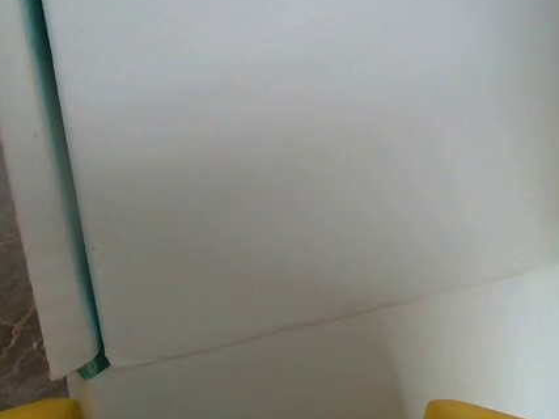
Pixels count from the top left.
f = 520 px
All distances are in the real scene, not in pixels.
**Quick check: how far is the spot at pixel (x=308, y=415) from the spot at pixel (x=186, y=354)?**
The vector from the spot at pixel (x=308, y=415) to the spot at pixel (x=186, y=354) has a length of 2.5 centimetres.

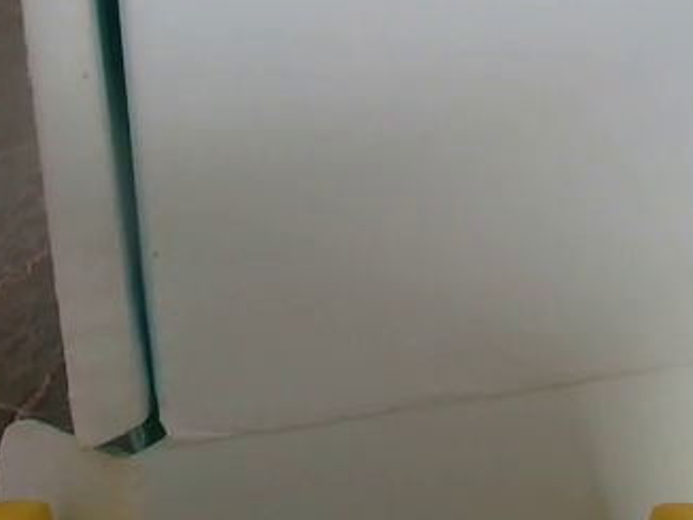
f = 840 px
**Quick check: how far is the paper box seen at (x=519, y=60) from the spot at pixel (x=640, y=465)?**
The vector from the paper box seen at (x=519, y=60) to the spot at pixel (x=640, y=465) has a length of 4.8 centimetres.

